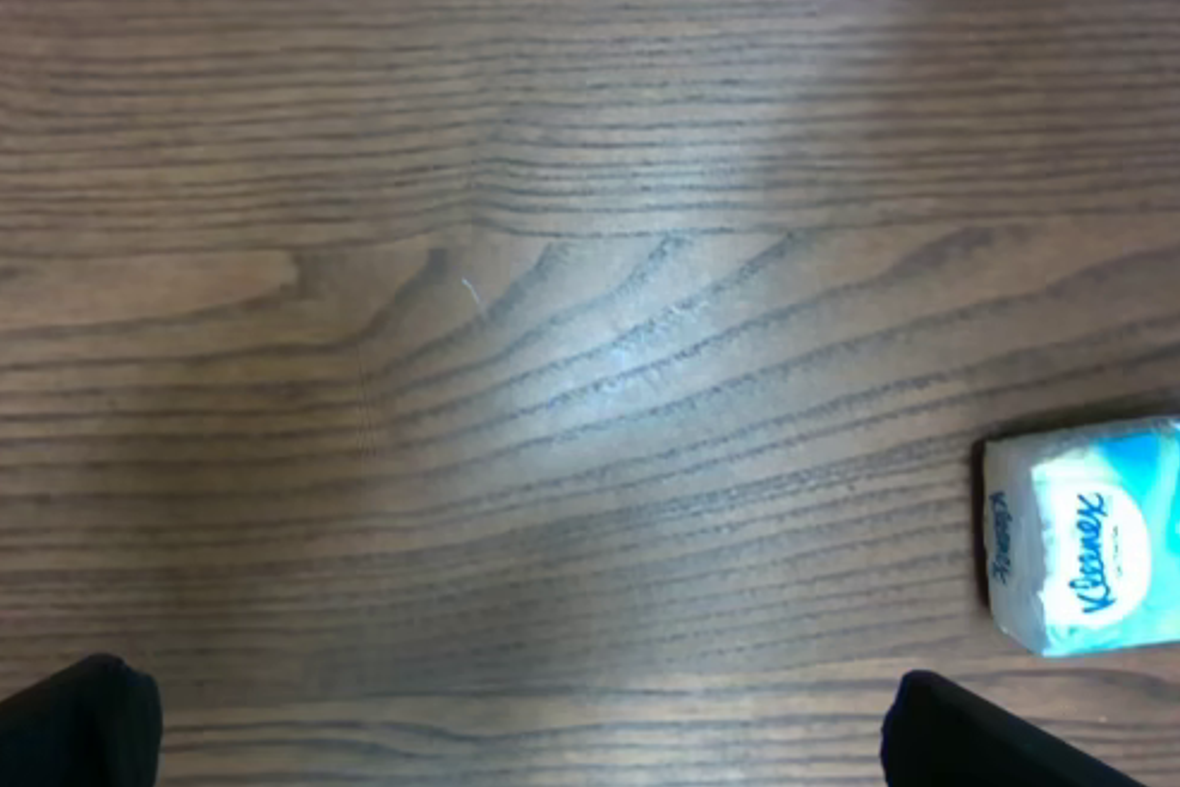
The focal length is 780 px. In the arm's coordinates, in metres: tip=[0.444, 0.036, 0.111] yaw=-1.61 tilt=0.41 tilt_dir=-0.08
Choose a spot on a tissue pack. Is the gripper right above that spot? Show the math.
Tissue pack: pixel (1128, 503)
Going straight down, the gripper lands at: (500, 534)
Error right in the image ≈ 0.151 m
Error up in the image ≈ 0.014 m
Image right, in the arm's axes = (cos(yaw), sin(yaw)) = (cos(-1.61), sin(-1.61)) = (-0.039, -0.999)
Image up, in the arm's axes = (-sin(yaw), cos(yaw)) = (0.999, -0.039)
Move = error right × image right + error up × image up = 0.151 × (-0.039, -0.999) + 0.014 × (0.999, -0.039) = (0.008, -0.151) m
Goal = tip + move = (0.444, 0.036) + (0.008, -0.151) = (0.452, -0.115) m
Distance to move = √(0.008² + (-0.151)²) = 0.151 m
Lined up (within 0.02 m)? 0.151 ≥ 0.02, so no
